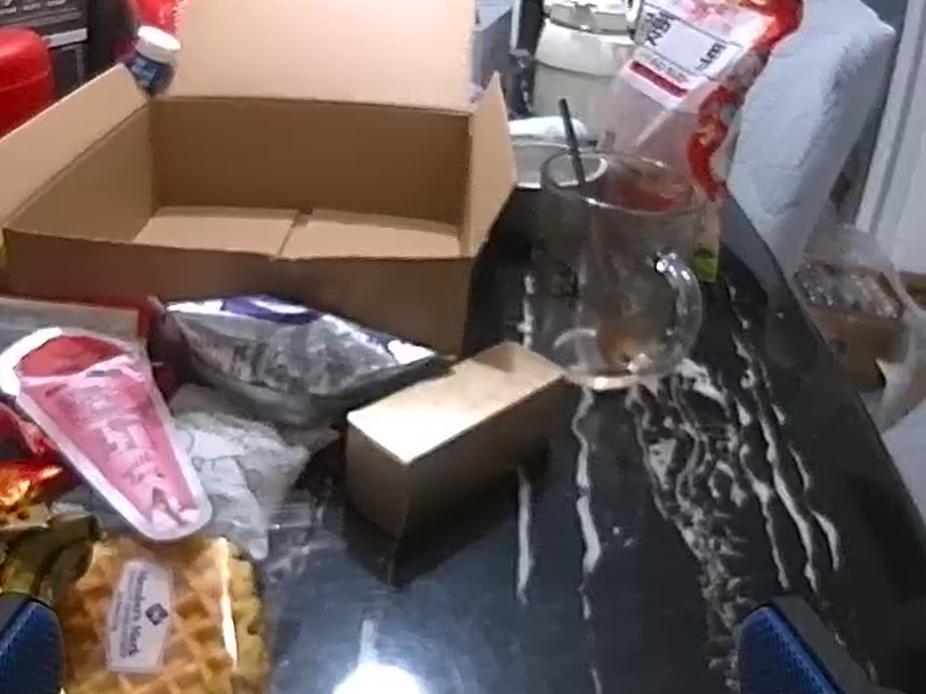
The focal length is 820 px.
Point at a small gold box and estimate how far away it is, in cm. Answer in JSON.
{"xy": [453, 441], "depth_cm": 32.4}
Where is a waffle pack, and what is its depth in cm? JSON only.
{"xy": [167, 654], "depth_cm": 24.3}
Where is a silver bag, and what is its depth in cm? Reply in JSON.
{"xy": [287, 354], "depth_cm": 34.0}
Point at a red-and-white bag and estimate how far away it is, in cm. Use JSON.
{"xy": [700, 35], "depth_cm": 50.1}
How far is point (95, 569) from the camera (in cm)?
27.1
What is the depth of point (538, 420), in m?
0.37
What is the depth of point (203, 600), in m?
0.26
